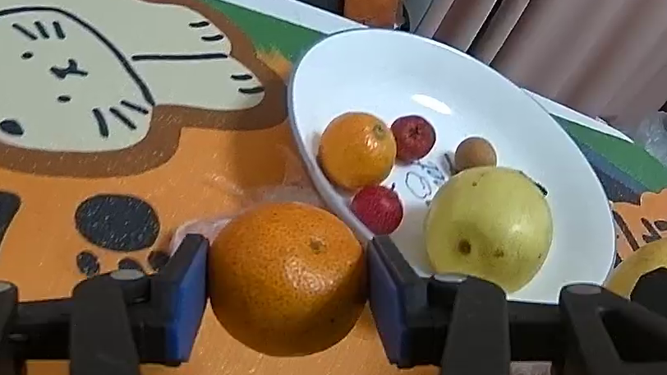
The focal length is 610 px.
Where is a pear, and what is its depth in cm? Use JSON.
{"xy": [486, 222], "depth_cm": 24.9}
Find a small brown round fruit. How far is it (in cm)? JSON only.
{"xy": [477, 147], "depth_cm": 34.8}
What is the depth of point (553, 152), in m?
0.37
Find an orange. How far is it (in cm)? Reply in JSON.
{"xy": [286, 262], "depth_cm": 12.9}
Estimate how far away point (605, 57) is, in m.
1.74
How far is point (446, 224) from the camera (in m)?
0.26
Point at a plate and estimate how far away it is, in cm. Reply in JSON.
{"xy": [386, 73], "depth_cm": 37.4}
